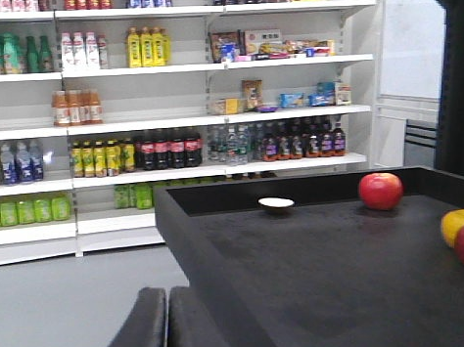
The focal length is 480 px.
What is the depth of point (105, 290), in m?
2.35
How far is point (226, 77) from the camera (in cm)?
306.2
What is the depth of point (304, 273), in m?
0.84
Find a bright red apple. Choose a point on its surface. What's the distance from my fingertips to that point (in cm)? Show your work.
Where the fingertips would meet: pixel (165, 322), depth ≈ 12.0 cm
Bright red apple: pixel (380, 190), depth ≈ 112.7 cm
Forward = object depth - fingertip depth = 112.7 - 12.0 = 100.7 cm
Right of the fingertips ≈ 49.8 cm
Down from the fingertips ≈ -5.9 cm
Distance = √(forward² + right² + down²) = √(100.7² + 49.8² + (-5.9)²) = 112.5 cm
